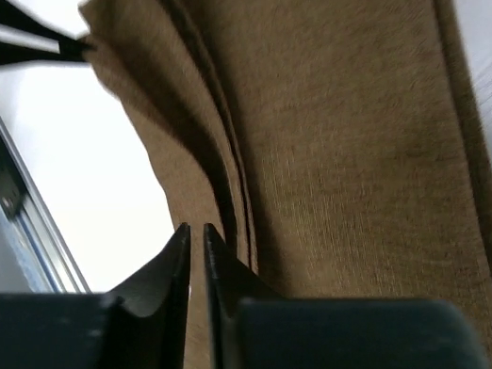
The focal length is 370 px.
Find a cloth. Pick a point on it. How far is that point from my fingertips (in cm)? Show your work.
Where the fingertips would meet: pixel (195, 230), depth: about 14.9 cm
Cloth: pixel (296, 94), depth: about 17.4 cm
Forward = object depth - fingertip depth = 17.4 - 14.9 = 2.5 cm
Right of the fingertips: about 4.7 cm
Down from the fingertips: about -6.1 cm
Straight-line distance = sqrt(forward^2 + right^2 + down^2) = sqrt(2.5^2 + 4.7^2 + (-6.1)^2) = 8.1 cm
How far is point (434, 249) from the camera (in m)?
0.148
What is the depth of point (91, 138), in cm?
31.3
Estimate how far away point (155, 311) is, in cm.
6.2
